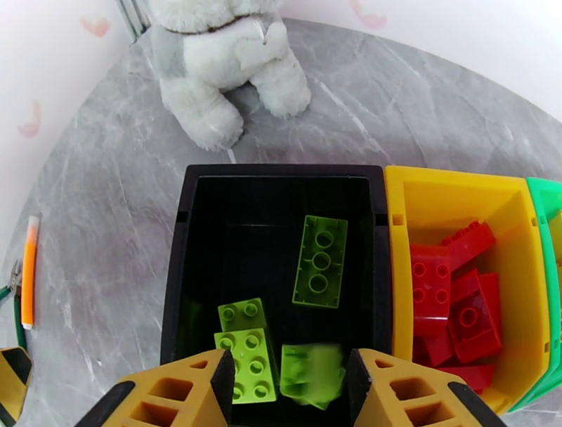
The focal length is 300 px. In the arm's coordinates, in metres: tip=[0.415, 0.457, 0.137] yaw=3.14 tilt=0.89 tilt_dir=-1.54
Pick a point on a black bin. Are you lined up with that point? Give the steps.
Black bin: at (175, 281)
Going straight down, the gripper lands at: (299, 352)
Offset right in the image ≈ -0.065 m
Offset up in the image ≈ 0.037 m
Image right, in the arm's axes = (cos(yaw), sin(yaw)) = (cos(3.14), sin(3.14)) = (-1.000, 0.002)
Image up, in the arm's axes = (-sin(yaw), cos(yaw)) = (-0.002, -1.000)
Move = offset right × image right + offset up × image up = -0.065 × (-1.000, 0.002) + 0.037 × (-0.002, -1.000) = (0.065, -0.037) m
Target = tip + move = (0.415, 0.457) + (0.065, -0.037) = (0.480, 0.420) m
Distance to move = √(0.065² + (-0.037)²) = 0.075 m
Lined up (within 0.02 m)? 0.075 ≥ 0.02, so no
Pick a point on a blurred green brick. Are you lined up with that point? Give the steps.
Blurred green brick: at (312, 373)
Going straight down, the gripper lands at: (299, 352)
Offset right in the image ≈ 0.007 m
Offset up in the image ≈ -0.013 m
Image right, in the arm's axes = (cos(yaw), sin(yaw)) = (cos(3.14), sin(3.14)) = (-1.000, 0.002)
Image up, in the arm's axes = (-sin(yaw), cos(yaw)) = (-0.002, -1.000)
Move = offset right × image right + offset up × image up = 0.007 × (-1.000, 0.002) + (-0.013) × (-0.002, -1.000) = (-0.007, 0.013) m
Target = tip + move = (0.415, 0.457) + (-0.007, 0.013) = (0.408, 0.470) m
Distance to move = √((-0.007)² + 0.013²) = 0.015 m
Lined up (within 0.02 m)? 0.015 < 0.02, so yes
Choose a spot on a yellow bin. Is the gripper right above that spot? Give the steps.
Yellow bin: at (449, 185)
Going straight down, the gripper lands at: (299, 352)
Offset right in the image ≈ 0.098 m
Offset up in the image ≈ 0.092 m
Image right, in the arm's axes = (cos(yaw), sin(yaw)) = (cos(3.14), sin(3.14)) = (-1.000, 0.002)
Image up, in the arm's axes = (-sin(yaw), cos(yaw)) = (-0.002, -1.000)
Move = offset right × image right + offset up × image up = 0.098 × (-1.000, 0.002) + 0.092 × (-0.002, -1.000) = (-0.098, -0.092) m
Target = tip + move = (0.415, 0.457) + (-0.098, -0.092) = (0.317, 0.365) m
Distance to move = √((-0.098)² + (-0.092)²) = 0.134 m
Lined up (within 0.02 m)? 0.134 ≥ 0.02, so no
